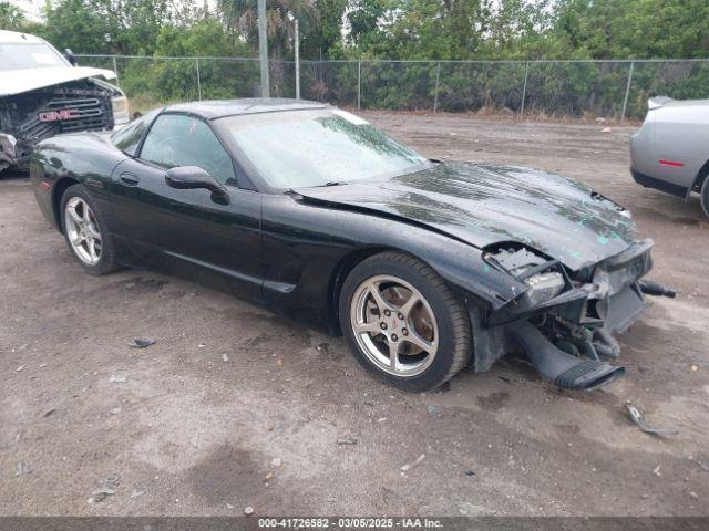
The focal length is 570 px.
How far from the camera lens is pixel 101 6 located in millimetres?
25047

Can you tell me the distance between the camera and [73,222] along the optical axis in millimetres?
4816

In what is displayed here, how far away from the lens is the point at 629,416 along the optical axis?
2.79 meters

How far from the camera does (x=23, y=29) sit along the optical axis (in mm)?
24781

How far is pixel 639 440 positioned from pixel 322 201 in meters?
1.97

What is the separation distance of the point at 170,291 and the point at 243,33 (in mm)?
18300

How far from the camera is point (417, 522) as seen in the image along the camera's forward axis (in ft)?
7.20

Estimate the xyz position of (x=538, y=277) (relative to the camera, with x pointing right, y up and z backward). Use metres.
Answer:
(0.85, -0.05, -2.64)

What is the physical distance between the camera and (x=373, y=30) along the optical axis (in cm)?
2255

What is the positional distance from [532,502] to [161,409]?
6.01 ft

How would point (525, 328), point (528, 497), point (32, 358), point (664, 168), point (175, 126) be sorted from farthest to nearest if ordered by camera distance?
point (664, 168) > point (175, 126) > point (32, 358) > point (525, 328) > point (528, 497)

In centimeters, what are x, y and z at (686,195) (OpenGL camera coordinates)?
(340, 72, -586)

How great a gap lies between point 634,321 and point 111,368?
9.91ft

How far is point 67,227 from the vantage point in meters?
4.87

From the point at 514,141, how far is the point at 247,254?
10803 millimetres

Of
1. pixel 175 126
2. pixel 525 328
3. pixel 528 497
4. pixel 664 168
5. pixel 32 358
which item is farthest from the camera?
pixel 664 168

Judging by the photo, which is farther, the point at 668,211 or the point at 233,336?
the point at 668,211

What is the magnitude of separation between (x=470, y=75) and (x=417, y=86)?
1.86 metres

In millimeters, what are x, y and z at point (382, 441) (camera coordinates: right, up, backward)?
(131, -817, -2645)

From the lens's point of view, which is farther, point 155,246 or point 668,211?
point 668,211

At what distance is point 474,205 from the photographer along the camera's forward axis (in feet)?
10.6

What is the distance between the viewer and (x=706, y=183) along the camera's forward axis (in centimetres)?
574
